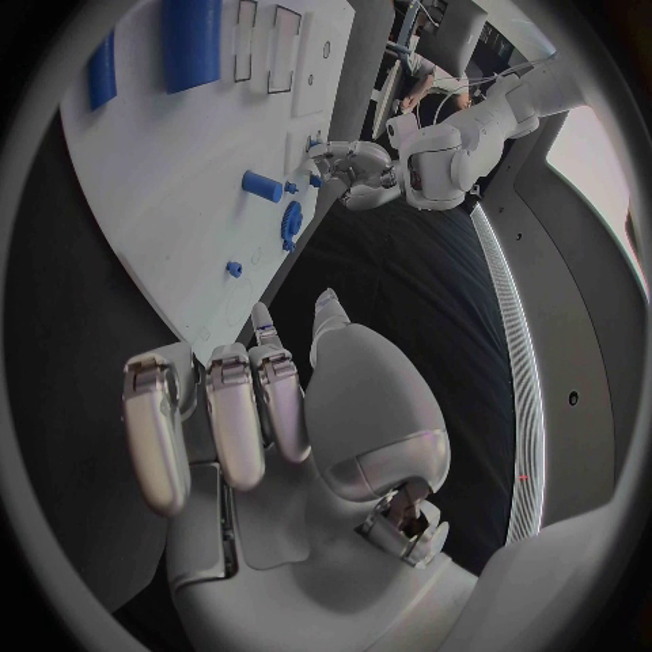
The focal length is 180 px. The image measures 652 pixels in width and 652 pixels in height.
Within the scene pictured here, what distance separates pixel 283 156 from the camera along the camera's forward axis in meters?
0.200

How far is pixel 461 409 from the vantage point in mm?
747

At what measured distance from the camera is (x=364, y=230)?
1.087 m

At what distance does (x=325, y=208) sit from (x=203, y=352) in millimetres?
507

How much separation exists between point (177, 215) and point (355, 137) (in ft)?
2.170

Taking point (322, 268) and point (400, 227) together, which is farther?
point (400, 227)

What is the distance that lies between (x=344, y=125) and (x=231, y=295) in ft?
1.470

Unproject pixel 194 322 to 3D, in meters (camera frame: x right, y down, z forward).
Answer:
(-0.123, -0.004, 0.152)

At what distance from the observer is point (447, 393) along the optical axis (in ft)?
2.514

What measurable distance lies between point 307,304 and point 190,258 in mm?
651

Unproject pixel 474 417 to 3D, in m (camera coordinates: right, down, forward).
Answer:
(0.845, 0.400, 0.746)

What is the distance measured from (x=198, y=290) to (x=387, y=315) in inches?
32.84

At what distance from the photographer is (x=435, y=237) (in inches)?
52.43

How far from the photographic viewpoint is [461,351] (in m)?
0.883

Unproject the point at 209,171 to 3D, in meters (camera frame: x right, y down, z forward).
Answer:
(-0.084, -0.093, 0.103)

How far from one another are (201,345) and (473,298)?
1.647m

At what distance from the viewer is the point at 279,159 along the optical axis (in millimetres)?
195

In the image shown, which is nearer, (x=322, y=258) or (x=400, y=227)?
(x=322, y=258)

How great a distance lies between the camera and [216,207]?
0.410 ft

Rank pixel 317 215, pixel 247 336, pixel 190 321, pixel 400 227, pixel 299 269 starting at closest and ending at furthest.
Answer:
1. pixel 190 321
2. pixel 247 336
3. pixel 317 215
4. pixel 299 269
5. pixel 400 227

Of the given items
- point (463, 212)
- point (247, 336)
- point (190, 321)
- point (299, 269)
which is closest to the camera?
point (190, 321)

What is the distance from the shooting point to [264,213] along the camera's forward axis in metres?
0.212

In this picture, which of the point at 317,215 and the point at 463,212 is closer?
the point at 317,215
